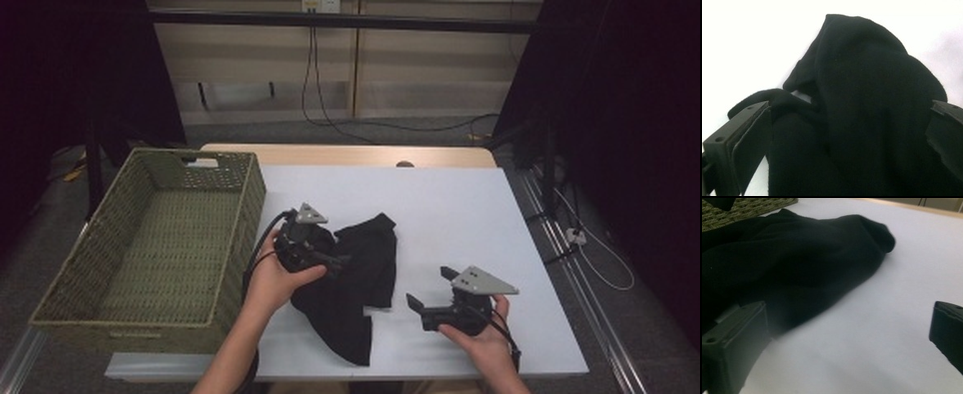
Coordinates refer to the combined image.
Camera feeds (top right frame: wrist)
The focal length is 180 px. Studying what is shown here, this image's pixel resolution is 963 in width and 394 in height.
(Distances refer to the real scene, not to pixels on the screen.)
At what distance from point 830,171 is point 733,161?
7.5 centimetres

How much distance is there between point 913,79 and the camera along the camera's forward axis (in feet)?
0.515

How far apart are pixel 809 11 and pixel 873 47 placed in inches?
5.72

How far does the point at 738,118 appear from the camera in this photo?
0.077 meters

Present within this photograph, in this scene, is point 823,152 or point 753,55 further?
point 753,55

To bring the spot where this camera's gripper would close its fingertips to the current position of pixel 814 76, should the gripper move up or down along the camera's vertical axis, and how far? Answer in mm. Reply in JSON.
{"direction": "up", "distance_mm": 29}

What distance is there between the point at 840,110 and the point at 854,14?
0.196 meters

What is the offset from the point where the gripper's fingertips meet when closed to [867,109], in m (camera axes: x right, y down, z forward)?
(0.021, 0.003, 0.042)

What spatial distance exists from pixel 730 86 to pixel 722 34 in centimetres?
8.6

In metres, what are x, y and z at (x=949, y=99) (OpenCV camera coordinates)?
(0.143, 0.002, 0.216)

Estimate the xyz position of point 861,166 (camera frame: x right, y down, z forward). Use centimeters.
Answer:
(2.1, 4.9, 12.8)

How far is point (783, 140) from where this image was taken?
0.437ft

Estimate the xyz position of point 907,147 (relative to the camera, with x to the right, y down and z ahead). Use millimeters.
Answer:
(55, 37, 131)

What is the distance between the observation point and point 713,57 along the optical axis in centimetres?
21.3

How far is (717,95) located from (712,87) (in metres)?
0.012

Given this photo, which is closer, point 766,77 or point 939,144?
point 939,144

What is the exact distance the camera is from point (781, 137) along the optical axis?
0.446 feet

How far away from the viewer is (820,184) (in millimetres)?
113

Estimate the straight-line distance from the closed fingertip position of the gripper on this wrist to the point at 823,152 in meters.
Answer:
0.044

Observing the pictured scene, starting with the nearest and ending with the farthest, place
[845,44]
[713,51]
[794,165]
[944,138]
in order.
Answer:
[944,138] → [794,165] → [845,44] → [713,51]

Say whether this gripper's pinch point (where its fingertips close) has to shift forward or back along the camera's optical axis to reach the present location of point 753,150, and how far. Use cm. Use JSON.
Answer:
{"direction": "back", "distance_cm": 3.8}

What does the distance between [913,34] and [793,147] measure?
247 millimetres

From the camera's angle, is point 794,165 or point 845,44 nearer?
point 794,165

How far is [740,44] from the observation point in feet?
0.746

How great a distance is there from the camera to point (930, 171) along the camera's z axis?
12.1 cm

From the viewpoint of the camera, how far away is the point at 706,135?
0.167 m

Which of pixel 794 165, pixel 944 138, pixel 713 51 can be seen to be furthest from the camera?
pixel 713 51
